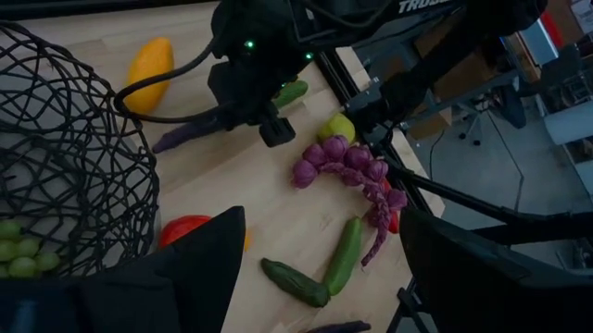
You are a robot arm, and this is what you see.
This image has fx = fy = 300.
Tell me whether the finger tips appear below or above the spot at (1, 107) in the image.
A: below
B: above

A

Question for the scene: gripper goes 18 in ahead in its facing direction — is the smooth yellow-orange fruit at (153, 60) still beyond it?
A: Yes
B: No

B

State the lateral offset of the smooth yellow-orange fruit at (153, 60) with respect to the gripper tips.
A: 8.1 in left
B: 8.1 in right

A

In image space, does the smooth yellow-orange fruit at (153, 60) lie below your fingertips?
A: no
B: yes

A

